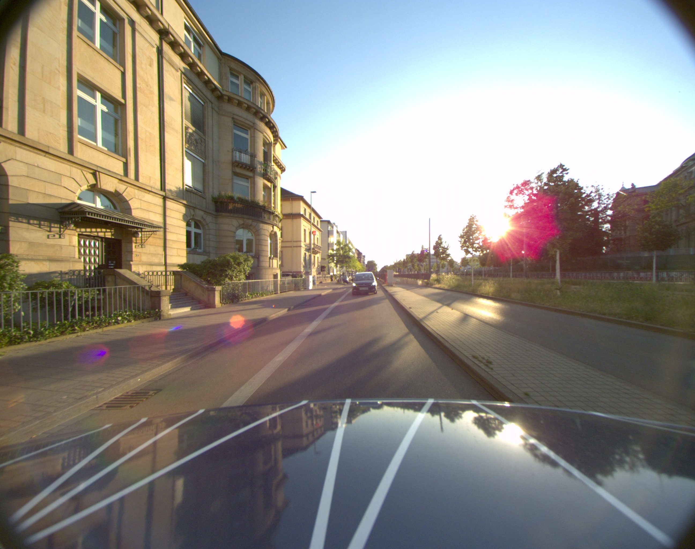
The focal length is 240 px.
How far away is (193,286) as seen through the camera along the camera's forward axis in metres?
10.5

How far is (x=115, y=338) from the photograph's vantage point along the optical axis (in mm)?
6010

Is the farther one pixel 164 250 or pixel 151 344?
pixel 164 250

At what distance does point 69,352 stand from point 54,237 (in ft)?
18.6

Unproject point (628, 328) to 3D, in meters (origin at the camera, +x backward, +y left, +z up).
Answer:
(-6.06, -6.93, -1.26)

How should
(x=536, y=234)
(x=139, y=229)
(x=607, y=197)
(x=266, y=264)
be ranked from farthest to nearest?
(x=607, y=197) → (x=266, y=264) → (x=536, y=234) → (x=139, y=229)

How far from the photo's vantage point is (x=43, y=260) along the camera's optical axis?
7752 millimetres

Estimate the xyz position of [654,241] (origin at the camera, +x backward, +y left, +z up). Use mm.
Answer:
(-19528, -24438, 2840)

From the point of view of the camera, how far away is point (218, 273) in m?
11.2

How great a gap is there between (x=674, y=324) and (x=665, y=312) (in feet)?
4.80

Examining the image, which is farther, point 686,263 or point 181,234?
point 686,263

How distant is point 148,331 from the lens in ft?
22.3

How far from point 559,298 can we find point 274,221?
18508 millimetres

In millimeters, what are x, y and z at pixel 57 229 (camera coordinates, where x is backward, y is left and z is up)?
(-8116, 9678, 1600)

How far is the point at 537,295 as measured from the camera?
38.3 feet

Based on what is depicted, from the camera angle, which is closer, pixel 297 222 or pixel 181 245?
pixel 181 245

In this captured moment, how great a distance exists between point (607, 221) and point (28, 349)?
59820 mm

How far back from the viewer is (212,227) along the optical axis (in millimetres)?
15786

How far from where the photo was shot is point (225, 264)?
11.7 m

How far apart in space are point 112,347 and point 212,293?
202 inches

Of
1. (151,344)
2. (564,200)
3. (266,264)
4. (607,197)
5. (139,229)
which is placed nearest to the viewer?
(151,344)

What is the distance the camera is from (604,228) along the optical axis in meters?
40.1

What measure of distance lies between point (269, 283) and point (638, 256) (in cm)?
5061
